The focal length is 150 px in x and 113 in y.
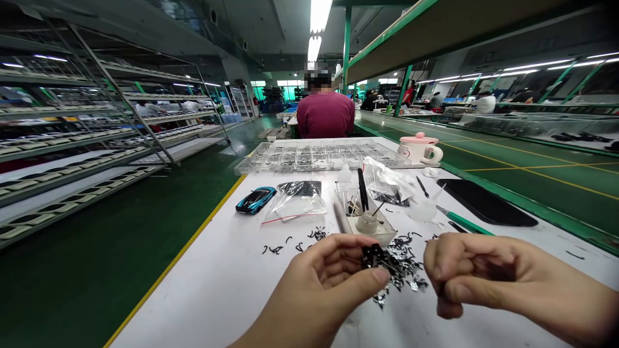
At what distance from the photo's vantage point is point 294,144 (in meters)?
0.68

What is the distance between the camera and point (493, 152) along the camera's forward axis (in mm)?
654

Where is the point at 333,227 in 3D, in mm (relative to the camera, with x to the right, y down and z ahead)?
(31, 123, 266)

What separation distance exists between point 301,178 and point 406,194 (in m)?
0.26

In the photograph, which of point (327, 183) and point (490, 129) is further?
point (490, 129)

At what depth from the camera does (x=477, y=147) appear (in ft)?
2.32

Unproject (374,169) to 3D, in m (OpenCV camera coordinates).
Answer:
(0.129, -0.013, 0.336)

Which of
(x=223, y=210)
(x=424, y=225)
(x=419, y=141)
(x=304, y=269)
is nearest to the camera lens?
(x=304, y=269)

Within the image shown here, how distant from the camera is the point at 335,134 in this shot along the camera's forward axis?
1134 millimetres

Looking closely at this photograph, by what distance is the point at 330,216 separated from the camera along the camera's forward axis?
0.948ft

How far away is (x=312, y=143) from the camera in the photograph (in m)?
0.69

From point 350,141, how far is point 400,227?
526mm

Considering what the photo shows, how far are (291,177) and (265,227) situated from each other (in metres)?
0.20

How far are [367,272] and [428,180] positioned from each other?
1.323 ft

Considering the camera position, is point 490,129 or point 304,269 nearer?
point 304,269

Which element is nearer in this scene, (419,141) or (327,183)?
(327,183)

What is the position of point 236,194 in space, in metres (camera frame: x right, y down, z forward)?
(-0.184, 0.065, 0.356)

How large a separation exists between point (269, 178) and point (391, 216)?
317 millimetres

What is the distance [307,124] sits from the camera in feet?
3.64

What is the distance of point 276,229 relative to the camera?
0.26 metres

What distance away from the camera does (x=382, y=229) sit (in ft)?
0.74

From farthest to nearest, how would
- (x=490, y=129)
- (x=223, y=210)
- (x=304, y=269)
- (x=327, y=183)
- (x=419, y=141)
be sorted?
1. (x=490, y=129)
2. (x=419, y=141)
3. (x=327, y=183)
4. (x=223, y=210)
5. (x=304, y=269)

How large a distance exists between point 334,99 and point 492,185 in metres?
0.99
